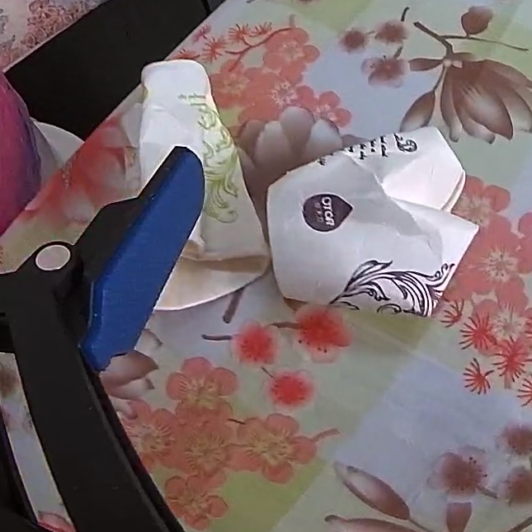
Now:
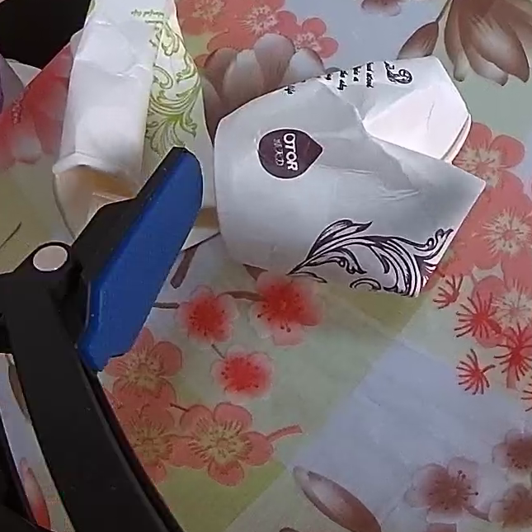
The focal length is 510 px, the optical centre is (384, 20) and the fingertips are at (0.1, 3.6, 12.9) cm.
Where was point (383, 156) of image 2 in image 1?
[398, 210]
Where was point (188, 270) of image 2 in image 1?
[237, 308]
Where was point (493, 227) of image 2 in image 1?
[487, 260]
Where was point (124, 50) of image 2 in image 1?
[178, 131]
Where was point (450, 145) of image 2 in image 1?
[449, 198]
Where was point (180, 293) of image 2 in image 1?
[231, 327]
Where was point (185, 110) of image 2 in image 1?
[226, 175]
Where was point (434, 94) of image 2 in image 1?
[434, 158]
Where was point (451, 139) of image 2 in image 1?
[449, 193]
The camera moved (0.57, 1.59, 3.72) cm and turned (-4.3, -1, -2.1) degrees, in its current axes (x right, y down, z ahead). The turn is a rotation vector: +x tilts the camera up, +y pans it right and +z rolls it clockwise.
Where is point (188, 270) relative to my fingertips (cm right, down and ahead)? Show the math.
Same point in image 1: (237, 308)
Lens distortion: noticeable, but triangulation still works here
Without the rotation = (237, 308) rotated by (4.3, 1, 2.1) degrees = (243, 253)
Disparity in x = 243 − 188 = 55 px
Pixels from centre = 243 − 384 = -141 px
Depth = (focal length × move right − pixels from centre × move ahead) / disparity = (510 × 0.57 − (-141) × 3.72) / 55 = (290.7 − (-524.52)) / 55 = 815.22 / 55 = 14.8 cm
Right of the camera ≈ -6.6 cm
Down from the camera ≈ 8.4 cm
Offset = (right, down, depth) − fingertips = (-6.6, 8.4, 14.8) − (0.1, 3.6, 12.9) = (-6.7, 4.8, 1.9) cm
Between the fingers? no
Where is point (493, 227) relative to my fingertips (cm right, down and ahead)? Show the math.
Same point in image 1: (487, 260)
Lens distortion: too large to triangulate
Depth ≈ 15.4 cm
Right of the camera ≈ 3.6 cm
Down from the camera ≈ 6.7 cm
Offset = (right, down, depth) − fingertips = (3.6, 6.7, 15.4) − (0.1, 3.6, 12.9) = (3.5, 3.1, 2.5) cm
Between the fingers? no
